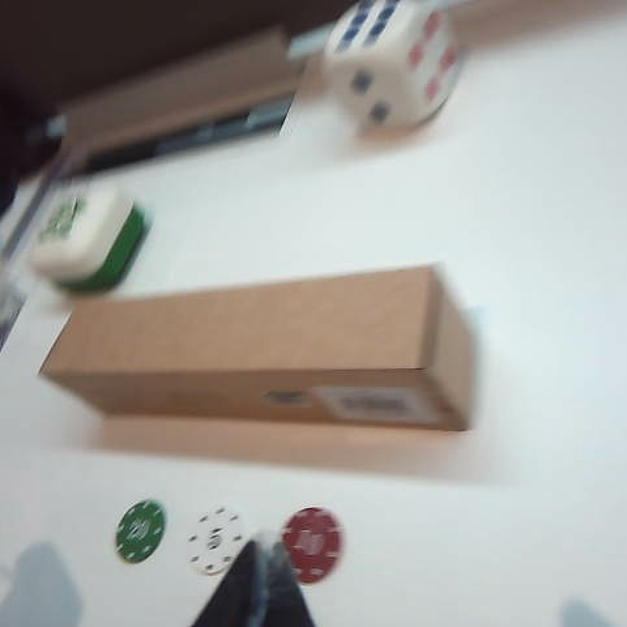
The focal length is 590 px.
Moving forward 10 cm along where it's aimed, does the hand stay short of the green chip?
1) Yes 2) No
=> 1
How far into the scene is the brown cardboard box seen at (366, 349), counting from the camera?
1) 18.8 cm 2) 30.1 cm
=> 2
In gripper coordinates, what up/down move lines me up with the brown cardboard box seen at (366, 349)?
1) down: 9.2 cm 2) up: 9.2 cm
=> 1
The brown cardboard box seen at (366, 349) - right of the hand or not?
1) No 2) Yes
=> 2
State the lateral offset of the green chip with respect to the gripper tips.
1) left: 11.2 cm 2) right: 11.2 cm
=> 1
